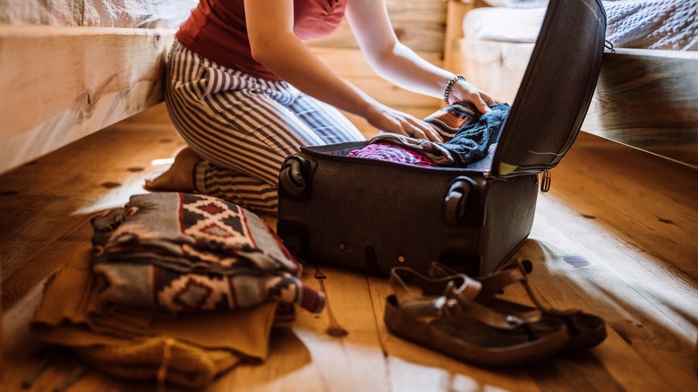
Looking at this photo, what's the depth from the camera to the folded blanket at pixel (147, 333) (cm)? 114.9 centimetres.
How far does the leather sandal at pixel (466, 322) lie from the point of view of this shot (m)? 1.241 metres.
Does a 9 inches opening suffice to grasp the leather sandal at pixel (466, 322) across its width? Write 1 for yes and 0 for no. 1
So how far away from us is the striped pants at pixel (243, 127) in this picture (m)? 1.738 metres.
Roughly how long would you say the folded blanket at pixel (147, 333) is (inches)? 12.8 inches.
